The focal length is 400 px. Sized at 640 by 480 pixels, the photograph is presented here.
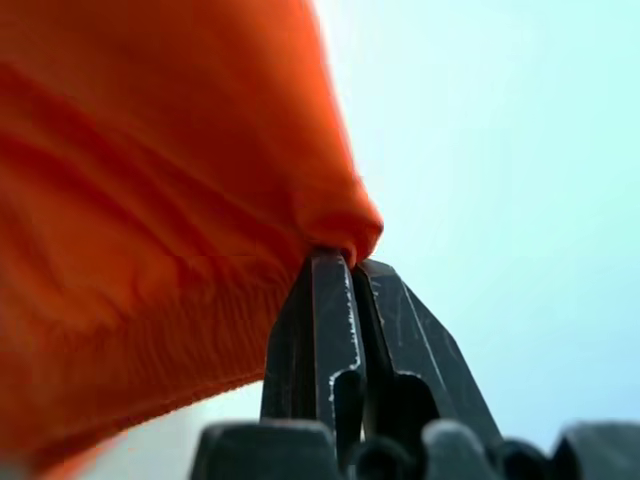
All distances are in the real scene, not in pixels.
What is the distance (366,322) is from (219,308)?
5.2cm

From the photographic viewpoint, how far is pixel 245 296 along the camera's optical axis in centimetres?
10.5

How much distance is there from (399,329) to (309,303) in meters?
0.016

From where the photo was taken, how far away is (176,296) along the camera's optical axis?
0.112m

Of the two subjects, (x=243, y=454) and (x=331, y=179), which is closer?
(x=243, y=454)

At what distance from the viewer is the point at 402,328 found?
0.066 m

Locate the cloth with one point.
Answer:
(151, 200)

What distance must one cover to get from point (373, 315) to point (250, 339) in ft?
0.153

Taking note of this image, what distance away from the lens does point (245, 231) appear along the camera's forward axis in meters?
0.100

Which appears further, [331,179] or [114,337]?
[114,337]

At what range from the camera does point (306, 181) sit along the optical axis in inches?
3.18

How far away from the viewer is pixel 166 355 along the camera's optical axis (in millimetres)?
114

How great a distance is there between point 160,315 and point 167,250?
20mm

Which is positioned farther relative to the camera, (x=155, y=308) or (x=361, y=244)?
(x=155, y=308)

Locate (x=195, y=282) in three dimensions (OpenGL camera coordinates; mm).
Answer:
(-34, -12, -110)

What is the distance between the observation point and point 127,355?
0.389 ft

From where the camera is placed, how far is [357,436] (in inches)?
2.48

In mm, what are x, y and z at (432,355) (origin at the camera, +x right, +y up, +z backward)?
(19, -19, -63)
